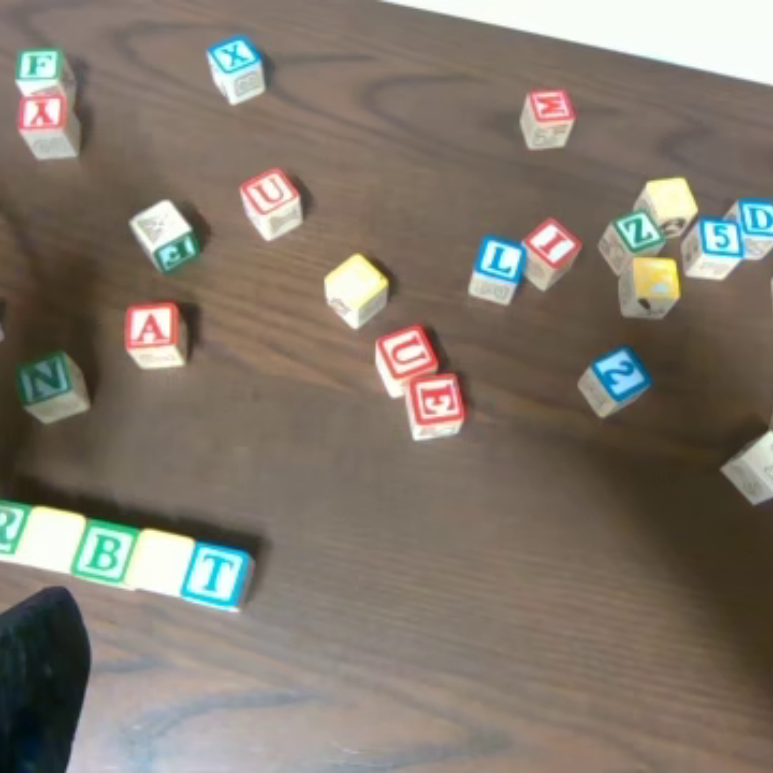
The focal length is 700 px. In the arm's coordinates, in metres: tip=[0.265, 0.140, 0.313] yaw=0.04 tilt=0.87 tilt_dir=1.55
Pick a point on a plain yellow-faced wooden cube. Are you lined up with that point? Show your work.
Plain yellow-faced wooden cube: at (162, 555)
Where the gripper would land if lowered straight down: (380, 691)
Gap right in the picture ~ -0.121 m
Gap up in the picture ~ 0.065 m
Picture right, in the arm's axes = (cos(yaw), sin(yaw)) = (cos(0.04), sin(0.04)) = (0.999, 0.040)
Picture up, in the arm's axes = (-sin(yaw), cos(yaw)) = (-0.040, 0.999)
Move = gap right * picture right + gap up * picture up = -0.121 * (0.999, 0.040) + 0.065 * (-0.040, 0.999) = (-0.123, 0.060) m
New position = tip + move = (0.265, 0.140) + (-0.123, 0.060) = (0.142, 0.200) m
Length of the move = sqrt((-0.123)**2 + 0.060**2) = 0.137 m
Lined up (within 0.02 m)? 0.137 >= 0.02, so no
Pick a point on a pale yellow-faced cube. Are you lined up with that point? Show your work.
Pale yellow-faced cube: at (357, 286)
Where the gripper would land if lowered straight down: (380, 691)
Gap right in the picture ~ -0.023 m
Gap up in the picture ~ 0.235 m
Picture right, in the arm's axes = (cos(yaw), sin(yaw)) = (cos(0.04), sin(0.04)) = (0.999, 0.040)
Picture up, in the arm's axes = (-sin(yaw), cos(yaw)) = (-0.040, 0.999)
Move = gap right * picture right + gap up * picture up = -0.023 * (0.999, 0.040) + 0.235 * (-0.040, 0.999) = (-0.032, 0.234) m
New position = tip + move = (0.265, 0.140) + (-0.032, 0.234) = (0.233, 0.374) m
Length of the move = sqrt((-0.032)**2 + 0.234**2) = 0.236 m
Lined up (within 0.02 m)? 0.236 >= 0.02, so no
